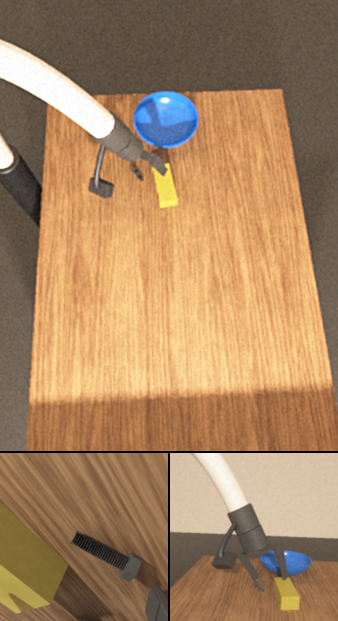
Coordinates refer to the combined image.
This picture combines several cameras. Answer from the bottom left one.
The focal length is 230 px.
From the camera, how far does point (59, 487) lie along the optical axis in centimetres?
12.8

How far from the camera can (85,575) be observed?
177 mm

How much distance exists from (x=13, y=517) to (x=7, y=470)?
3.4 centimetres

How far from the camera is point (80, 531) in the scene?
0.15 m

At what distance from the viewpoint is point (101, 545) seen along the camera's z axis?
0.14 meters

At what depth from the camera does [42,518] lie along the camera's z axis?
14.8 cm

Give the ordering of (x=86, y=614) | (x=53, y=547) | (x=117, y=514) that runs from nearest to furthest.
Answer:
(x=117, y=514) → (x=53, y=547) → (x=86, y=614)

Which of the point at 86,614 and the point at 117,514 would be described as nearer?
the point at 117,514

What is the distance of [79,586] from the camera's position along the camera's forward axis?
0.619 feet

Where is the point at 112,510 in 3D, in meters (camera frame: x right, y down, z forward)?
(0.016, -0.015, 0.128)

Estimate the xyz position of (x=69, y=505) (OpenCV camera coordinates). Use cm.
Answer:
(-0.8, -1.8, 13.5)

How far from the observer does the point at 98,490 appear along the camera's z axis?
122 mm

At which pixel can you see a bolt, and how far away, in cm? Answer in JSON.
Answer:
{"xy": [109, 556], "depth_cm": 13.8}

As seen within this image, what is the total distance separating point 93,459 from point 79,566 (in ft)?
0.28

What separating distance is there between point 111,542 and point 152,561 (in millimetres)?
29

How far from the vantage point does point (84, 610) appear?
0.21 m

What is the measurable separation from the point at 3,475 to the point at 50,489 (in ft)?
0.10

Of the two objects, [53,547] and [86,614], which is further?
[86,614]
